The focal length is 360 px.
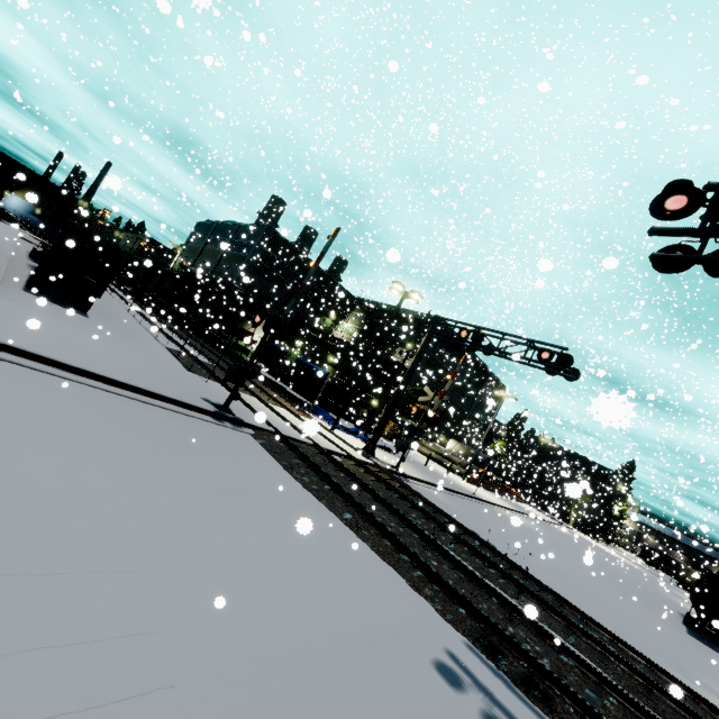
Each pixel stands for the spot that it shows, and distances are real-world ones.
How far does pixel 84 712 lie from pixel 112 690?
0.24 meters

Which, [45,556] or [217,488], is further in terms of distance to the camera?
[217,488]

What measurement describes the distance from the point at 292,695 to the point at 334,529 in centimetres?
464

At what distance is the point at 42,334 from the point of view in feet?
33.0

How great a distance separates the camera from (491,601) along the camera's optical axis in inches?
346

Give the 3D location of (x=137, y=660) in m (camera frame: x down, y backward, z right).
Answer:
(2.64, -3.16, -1.95)

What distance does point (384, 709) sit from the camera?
4.06 m

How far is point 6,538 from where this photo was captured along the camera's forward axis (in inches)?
143

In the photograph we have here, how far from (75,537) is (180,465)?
3193mm

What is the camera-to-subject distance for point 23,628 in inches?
116

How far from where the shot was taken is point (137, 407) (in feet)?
30.3

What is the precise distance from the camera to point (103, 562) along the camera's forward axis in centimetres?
399

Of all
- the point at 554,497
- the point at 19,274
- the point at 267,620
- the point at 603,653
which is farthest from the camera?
the point at 554,497

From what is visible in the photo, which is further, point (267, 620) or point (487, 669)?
point (487, 669)

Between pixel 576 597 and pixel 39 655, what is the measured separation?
1766 cm

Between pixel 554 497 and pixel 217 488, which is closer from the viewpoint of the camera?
pixel 217 488

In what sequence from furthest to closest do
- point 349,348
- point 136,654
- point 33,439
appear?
point 349,348 > point 33,439 > point 136,654

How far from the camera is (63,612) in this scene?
323 cm

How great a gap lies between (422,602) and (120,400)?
8.44 m

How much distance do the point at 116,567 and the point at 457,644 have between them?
5.59 meters

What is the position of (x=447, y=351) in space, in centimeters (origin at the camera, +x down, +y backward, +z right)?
(-104, -4425, 1086)

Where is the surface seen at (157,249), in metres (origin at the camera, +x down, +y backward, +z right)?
(-23.40, -76.81, -43.09)

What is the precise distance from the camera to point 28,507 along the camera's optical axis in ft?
13.8
